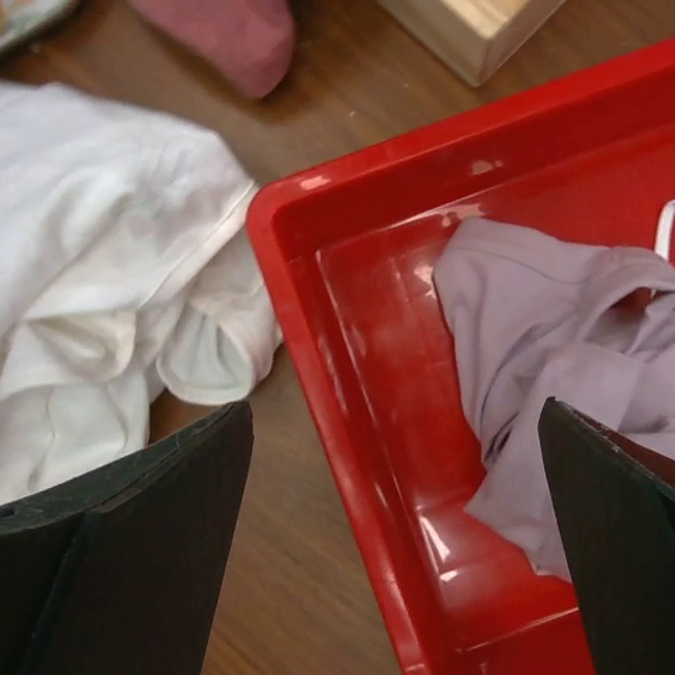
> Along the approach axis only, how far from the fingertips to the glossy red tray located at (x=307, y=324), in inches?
3.5
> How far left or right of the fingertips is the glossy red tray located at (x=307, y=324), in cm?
4.1 to the left
